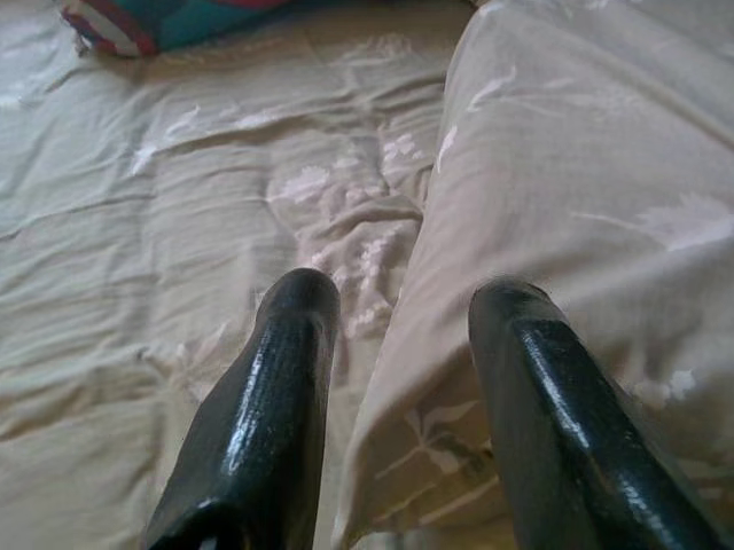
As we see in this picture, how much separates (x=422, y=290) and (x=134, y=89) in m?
0.62

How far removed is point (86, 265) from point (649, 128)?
0.54 m

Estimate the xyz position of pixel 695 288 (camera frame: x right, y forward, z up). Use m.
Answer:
(0.187, 0.265, -0.007)

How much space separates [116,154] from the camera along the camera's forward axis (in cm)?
59.3

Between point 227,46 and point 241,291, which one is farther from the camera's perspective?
point 227,46

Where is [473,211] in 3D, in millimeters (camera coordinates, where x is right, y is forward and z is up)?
(75, 344, 48)

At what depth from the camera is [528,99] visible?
17.27 inches

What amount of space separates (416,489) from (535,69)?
0.42 metres

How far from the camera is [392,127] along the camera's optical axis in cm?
60.4

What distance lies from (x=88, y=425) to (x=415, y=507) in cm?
26.2

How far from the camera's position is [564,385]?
63mm

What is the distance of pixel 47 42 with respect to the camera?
0.80 meters

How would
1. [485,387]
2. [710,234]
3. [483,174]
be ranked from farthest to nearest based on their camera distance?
1. [483,174]
2. [710,234]
3. [485,387]

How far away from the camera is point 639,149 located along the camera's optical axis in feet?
1.19

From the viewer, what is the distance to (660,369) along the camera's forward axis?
0.24 meters

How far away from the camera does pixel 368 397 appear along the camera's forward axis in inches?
11.39

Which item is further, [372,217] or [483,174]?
[372,217]

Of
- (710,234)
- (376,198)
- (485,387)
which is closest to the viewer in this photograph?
(485,387)

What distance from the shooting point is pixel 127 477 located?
33.1 centimetres

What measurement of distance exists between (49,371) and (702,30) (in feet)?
2.29

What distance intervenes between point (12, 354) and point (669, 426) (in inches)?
19.84

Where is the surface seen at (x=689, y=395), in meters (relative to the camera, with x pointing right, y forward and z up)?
(0.166, 0.239, -0.063)

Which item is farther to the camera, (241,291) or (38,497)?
(241,291)
